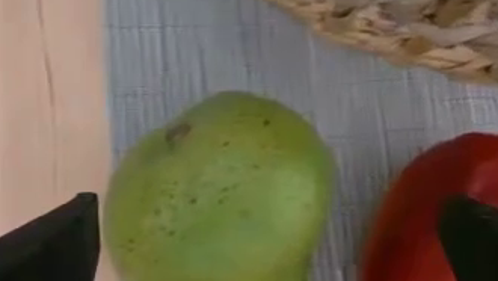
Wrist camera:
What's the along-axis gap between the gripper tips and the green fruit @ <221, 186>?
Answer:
29 mm
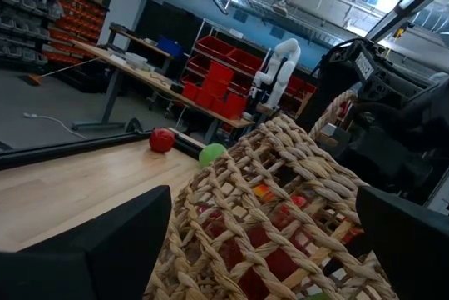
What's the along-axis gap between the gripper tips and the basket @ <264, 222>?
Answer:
41 mm
